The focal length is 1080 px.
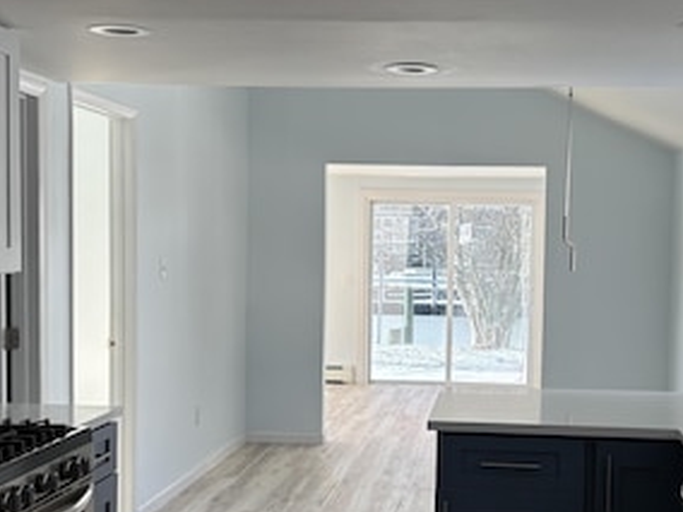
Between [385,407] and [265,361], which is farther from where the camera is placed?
[385,407]

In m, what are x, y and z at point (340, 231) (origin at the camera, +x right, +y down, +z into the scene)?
(0.00, -0.25, 11.68)

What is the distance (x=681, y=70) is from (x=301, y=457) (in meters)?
4.32

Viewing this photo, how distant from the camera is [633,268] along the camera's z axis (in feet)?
25.7

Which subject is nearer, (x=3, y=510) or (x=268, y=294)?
(x=3, y=510)

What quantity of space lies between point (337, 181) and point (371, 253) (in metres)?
0.85

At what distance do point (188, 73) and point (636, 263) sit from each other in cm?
448

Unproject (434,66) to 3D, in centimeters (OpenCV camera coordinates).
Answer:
(34, -69, 399)

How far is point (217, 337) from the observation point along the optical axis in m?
7.25

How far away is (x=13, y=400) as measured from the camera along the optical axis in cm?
457

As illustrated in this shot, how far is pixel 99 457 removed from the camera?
10.6 ft

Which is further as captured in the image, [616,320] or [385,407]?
[385,407]

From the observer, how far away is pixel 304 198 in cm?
802

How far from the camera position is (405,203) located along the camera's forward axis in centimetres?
1160

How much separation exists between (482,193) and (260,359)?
4.18 metres

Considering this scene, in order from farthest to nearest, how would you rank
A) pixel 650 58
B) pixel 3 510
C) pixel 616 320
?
pixel 616 320 → pixel 650 58 → pixel 3 510

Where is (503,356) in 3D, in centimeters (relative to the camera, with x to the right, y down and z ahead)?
(173, 108, 1143)

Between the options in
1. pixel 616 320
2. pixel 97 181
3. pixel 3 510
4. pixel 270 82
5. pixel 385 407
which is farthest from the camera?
pixel 385 407

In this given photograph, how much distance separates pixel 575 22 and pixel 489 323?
8.40 m

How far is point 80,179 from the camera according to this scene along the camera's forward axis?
564 centimetres

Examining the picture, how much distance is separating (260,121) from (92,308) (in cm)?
274

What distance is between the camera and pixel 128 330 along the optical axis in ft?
18.3

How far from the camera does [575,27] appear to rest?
128 inches
